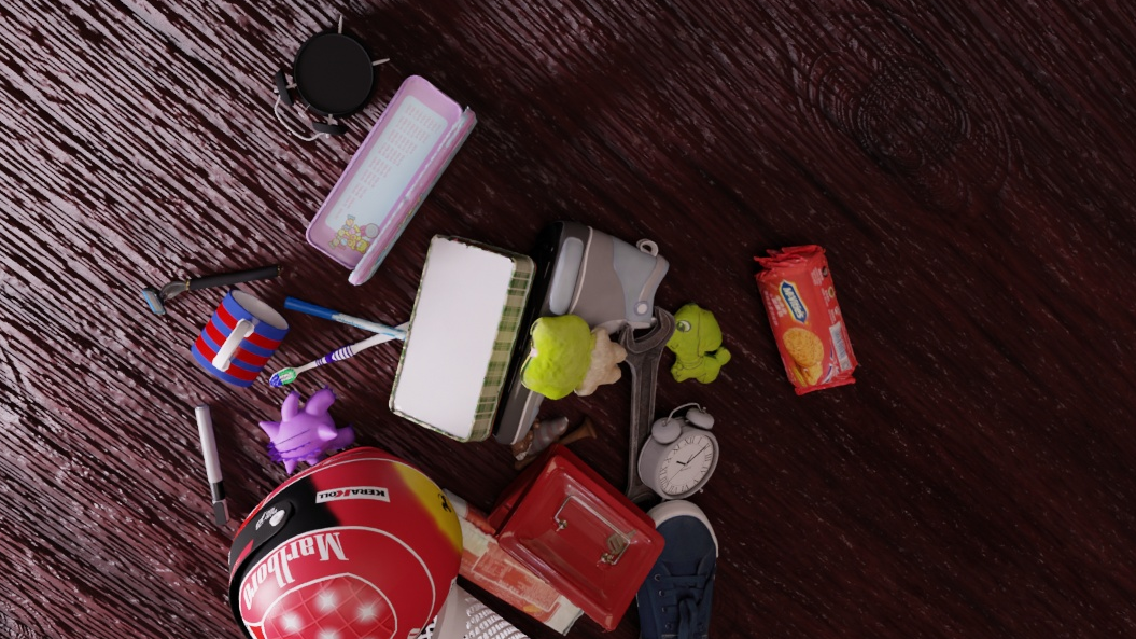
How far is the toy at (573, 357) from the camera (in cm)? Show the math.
Edges: (527, 356), (626, 356)
True span: about 10.2 cm
Apparent span = 626 - 527 = 99 px
Focal length: about 990 px
Distance from the camera = focal length * true span / apparent span = 990 * 10.2 / 99 = 102.0 cm
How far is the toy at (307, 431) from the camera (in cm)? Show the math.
Edges: (264, 432), (335, 395)
True span: about 8.8 cm
Apparent span = sqrt((335 - 264)^2 + (432 - 395)^2) = 80 px
Distance from the camera = focal length * true span / apparent span = 990 * 8.8 / 80 = 108.9 cm
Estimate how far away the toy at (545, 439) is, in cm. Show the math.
Edges: (512, 452), (589, 419)
True span: about 9.5 cm
Apparent span = sqrt((589 - 512)^2 + (452 - 419)^2) = 84 px
Distance from the camera = focal length * true span / apparent span = 990 * 9.5 / 84 = 112.0 cm
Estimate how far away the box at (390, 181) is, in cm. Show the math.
Edges: (446, 95), (333, 260)
True span: about 20.5 cm
Apparent span = sqrt((446 - 333)^2 + (260 - 95)^2) = 200 px
Distance from the camera = focal length * true span / apparent span = 990 * 20.5 / 200 = 101.5 cm
